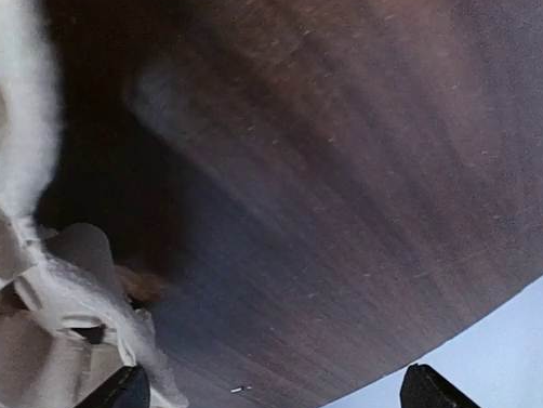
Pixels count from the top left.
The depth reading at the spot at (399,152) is 11.5 centimetres.
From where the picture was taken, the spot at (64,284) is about 7.9 centimetres away.
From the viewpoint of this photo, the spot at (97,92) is 9.1 centimetres away.
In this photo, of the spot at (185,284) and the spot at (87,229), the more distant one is the spot at (185,284).
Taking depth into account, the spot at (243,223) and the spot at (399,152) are 5.7 centimetres apart.
